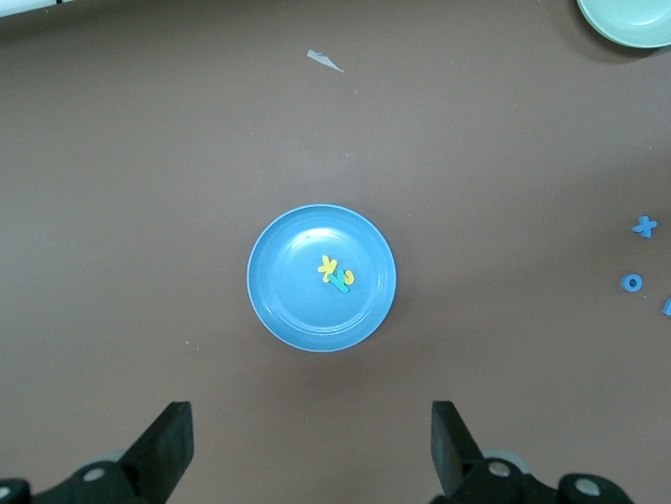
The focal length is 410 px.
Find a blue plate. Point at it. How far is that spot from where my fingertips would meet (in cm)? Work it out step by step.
Where the fingertips would meet: at (313, 410), depth ≈ 16.4 cm
Blue plate: at (320, 268), depth ≈ 55.4 cm
Forward = object depth − fingertip depth = 55.4 − 16.4 = 39.0 cm
Right of the fingertips ≈ -1.5 cm
Down from the fingertips ≈ -4.6 cm
Distance = √(forward² + right² + down²) = √(39.0² + (-1.5)² + (-4.6)²) = 39.3 cm
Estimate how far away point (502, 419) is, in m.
0.577
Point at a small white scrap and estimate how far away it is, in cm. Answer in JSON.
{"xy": [318, 57], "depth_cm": 54.2}
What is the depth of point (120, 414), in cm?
57.8
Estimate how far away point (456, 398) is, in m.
0.575
